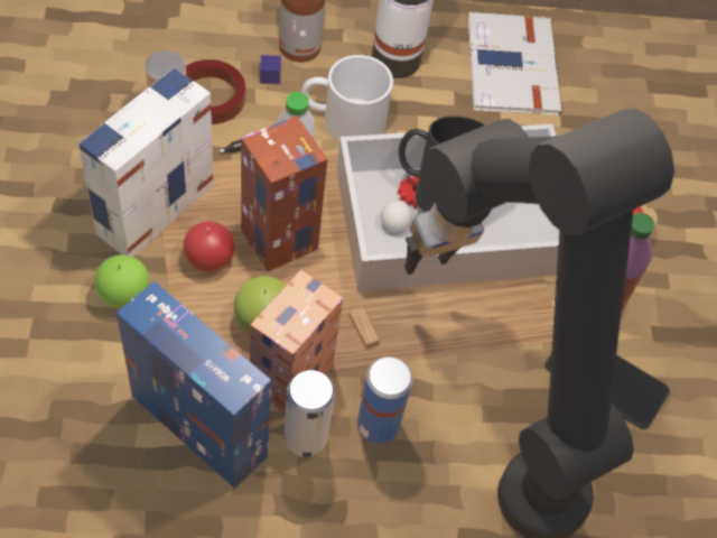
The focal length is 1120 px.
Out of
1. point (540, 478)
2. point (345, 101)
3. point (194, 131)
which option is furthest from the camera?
point (345, 101)

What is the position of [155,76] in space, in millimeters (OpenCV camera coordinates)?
(-268, -253, 1474)

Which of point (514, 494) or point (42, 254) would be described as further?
point (42, 254)

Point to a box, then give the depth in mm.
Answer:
(196, 383), 1163 mm

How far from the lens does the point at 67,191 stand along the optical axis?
1524 millimetres

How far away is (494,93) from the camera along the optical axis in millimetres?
1671

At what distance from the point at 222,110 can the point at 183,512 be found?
23.11 inches

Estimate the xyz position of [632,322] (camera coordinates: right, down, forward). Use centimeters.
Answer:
(36.5, 7.1, 149.1)

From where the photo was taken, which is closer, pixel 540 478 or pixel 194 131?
pixel 540 478

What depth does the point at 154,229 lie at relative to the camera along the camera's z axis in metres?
1.48

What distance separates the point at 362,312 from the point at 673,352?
0.41 m

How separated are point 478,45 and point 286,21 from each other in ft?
1.00

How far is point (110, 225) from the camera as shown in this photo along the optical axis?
143.5 centimetres

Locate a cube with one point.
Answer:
(270,68)

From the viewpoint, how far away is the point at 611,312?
1.04m

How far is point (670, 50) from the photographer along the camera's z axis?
1.77 meters

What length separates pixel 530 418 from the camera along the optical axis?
1402 millimetres

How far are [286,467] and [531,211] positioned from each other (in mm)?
514

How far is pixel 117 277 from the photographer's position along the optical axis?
1.39 metres
